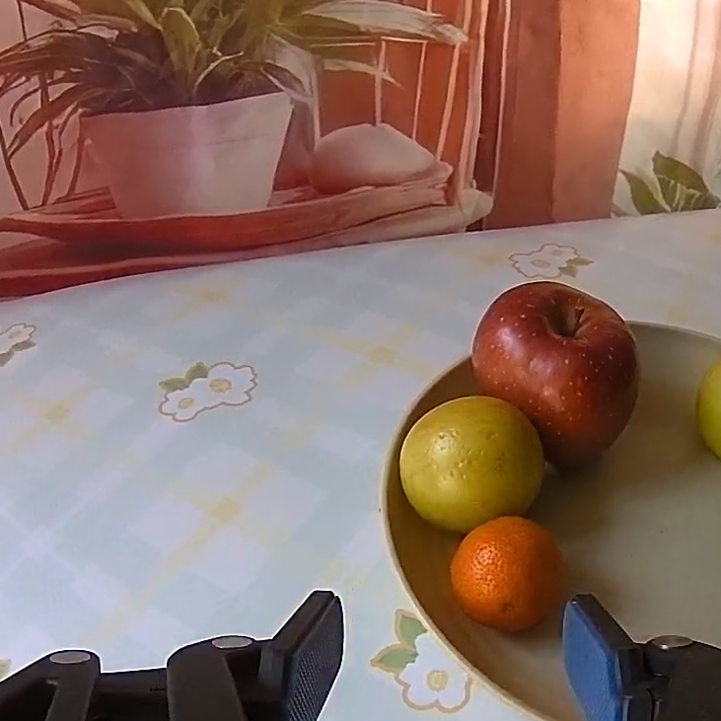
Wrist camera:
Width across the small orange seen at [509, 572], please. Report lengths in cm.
Looks like 3.4 cm.
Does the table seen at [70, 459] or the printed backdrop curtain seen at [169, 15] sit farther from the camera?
Farther: the printed backdrop curtain
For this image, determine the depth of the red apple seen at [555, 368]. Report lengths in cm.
Roughly 24.8 cm from the viewpoint.
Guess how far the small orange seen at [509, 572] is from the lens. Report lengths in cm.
21.2 cm.
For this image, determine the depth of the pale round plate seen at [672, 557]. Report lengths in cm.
25.2 cm from the camera.
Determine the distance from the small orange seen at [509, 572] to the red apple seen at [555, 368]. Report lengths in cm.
7.4 cm
